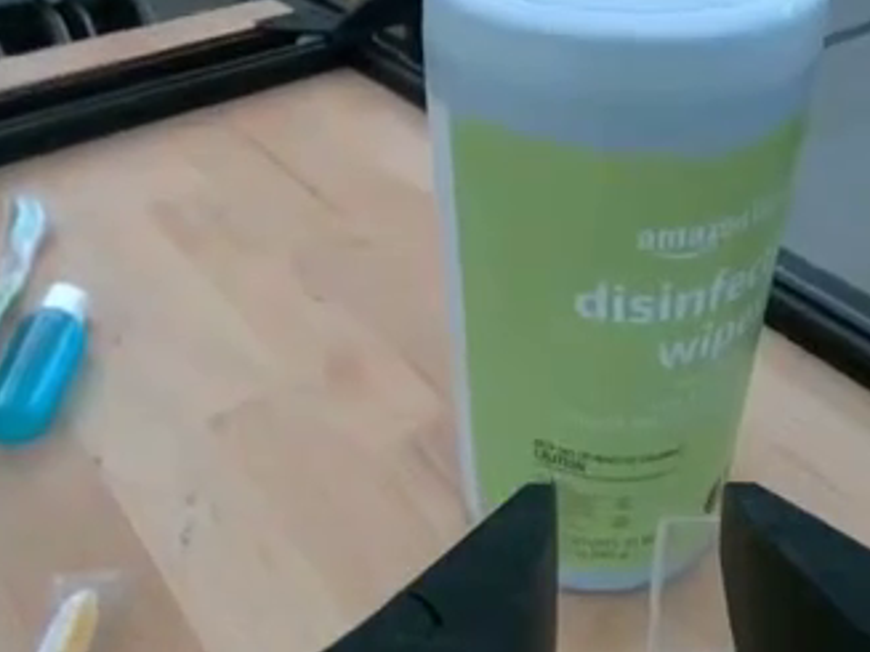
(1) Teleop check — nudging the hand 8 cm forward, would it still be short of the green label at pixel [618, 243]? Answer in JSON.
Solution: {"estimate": true}
